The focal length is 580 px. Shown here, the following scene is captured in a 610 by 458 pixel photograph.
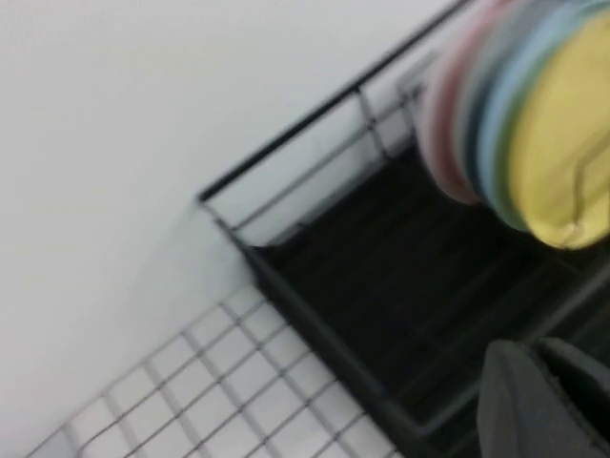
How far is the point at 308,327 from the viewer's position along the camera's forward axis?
549 mm

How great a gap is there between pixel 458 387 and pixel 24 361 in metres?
0.387

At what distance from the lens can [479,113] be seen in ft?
1.455

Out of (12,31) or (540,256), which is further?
(540,256)

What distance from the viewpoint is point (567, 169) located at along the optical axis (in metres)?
0.454

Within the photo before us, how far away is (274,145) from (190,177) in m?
0.091

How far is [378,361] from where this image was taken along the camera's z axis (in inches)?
20.53

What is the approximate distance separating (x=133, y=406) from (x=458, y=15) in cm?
53.2

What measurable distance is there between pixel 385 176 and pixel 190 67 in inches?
11.21

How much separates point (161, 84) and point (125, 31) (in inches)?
2.00

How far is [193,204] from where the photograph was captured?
21.86 inches

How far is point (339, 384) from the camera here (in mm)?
538

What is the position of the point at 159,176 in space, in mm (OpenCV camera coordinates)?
(-132, -51, 517)

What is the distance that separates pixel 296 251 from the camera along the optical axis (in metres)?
0.646

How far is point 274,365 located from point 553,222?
289 millimetres

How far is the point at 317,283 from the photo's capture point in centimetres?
60.5

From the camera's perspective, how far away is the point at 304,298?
59.8cm

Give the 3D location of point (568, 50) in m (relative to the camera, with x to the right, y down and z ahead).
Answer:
(0.184, -0.130, 0.412)

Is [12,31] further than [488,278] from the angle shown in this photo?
No

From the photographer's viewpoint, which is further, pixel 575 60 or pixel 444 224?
pixel 444 224

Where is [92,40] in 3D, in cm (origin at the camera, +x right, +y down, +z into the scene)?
(-15.5, -14.1, 42.4)
